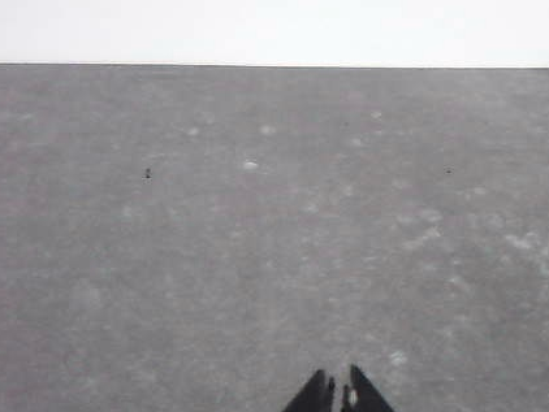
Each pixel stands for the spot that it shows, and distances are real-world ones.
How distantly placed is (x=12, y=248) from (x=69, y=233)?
0.110 feet

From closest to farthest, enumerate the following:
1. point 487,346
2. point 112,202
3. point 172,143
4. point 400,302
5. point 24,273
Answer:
point 487,346, point 400,302, point 24,273, point 112,202, point 172,143

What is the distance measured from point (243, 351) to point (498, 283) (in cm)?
15.9

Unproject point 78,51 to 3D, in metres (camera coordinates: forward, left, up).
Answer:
(0.717, 0.220, 0.175)

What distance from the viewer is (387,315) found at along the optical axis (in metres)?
0.317

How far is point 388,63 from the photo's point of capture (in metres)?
0.726

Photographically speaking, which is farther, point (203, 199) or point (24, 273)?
point (203, 199)

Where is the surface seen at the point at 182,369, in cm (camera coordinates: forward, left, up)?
(28.5, 4.4, -7.9)

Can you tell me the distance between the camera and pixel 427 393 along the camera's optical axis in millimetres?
266

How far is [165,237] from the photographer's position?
1.283 ft

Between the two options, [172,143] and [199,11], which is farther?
[199,11]

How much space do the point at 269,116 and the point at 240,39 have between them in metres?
0.170

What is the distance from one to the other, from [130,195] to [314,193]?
13.3cm

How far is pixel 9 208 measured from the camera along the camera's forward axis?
42.5 cm

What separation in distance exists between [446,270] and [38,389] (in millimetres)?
230

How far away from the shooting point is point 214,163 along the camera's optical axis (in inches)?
19.28

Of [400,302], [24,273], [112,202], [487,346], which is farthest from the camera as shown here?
[112,202]

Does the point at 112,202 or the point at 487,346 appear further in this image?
the point at 112,202

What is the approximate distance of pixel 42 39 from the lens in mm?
710

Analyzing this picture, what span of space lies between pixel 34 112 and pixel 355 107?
0.305 meters

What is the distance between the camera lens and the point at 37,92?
0.630 metres

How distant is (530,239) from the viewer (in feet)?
1.255

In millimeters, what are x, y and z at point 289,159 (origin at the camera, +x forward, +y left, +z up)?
(498, -13, 39)
